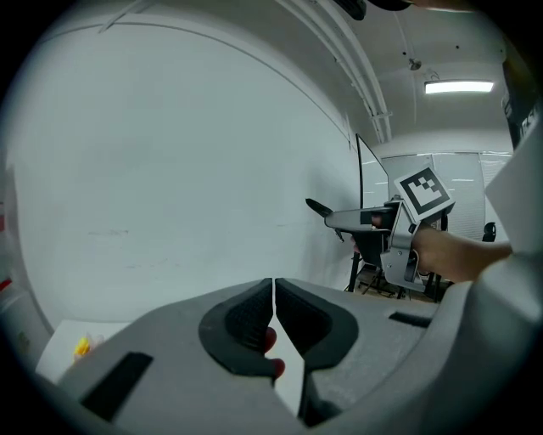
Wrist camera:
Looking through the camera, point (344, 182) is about one thousand three hundred millimetres away.
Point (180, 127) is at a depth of three hundred sixty-three millimetres.
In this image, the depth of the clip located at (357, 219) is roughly one hundred sixty-eight millimetres.
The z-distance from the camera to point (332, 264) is one thousand one hundred seventy-seven millimetres.
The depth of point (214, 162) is four hundred sixty-four millimetres.
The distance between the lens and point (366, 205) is seven hundred eighty-one millimetres.
